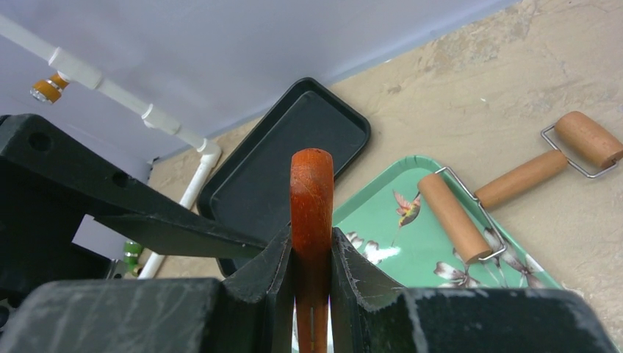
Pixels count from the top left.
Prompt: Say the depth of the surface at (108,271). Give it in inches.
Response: 7.1

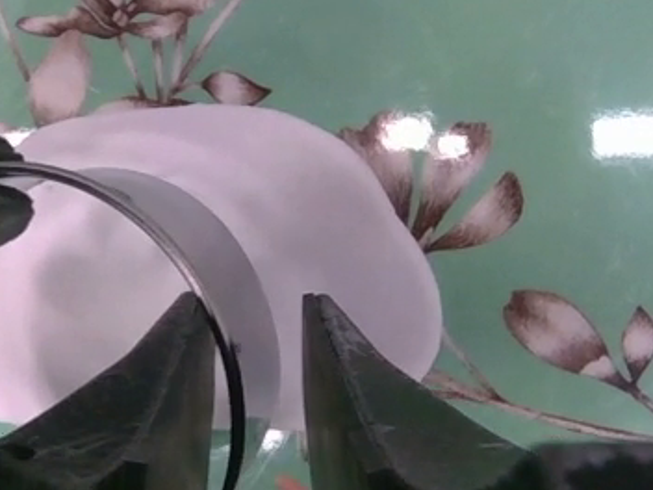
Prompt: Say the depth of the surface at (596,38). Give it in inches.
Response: 6.3

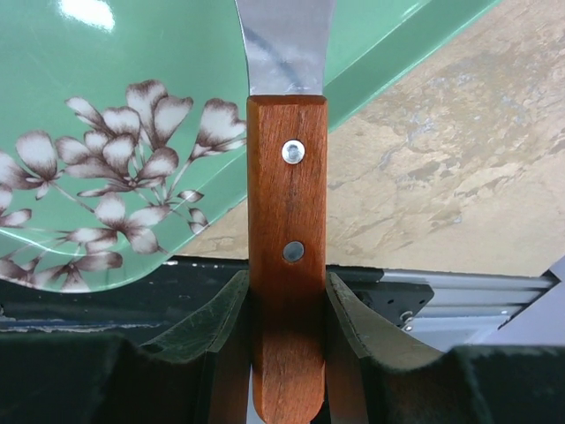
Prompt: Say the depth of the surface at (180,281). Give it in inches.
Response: 9.8

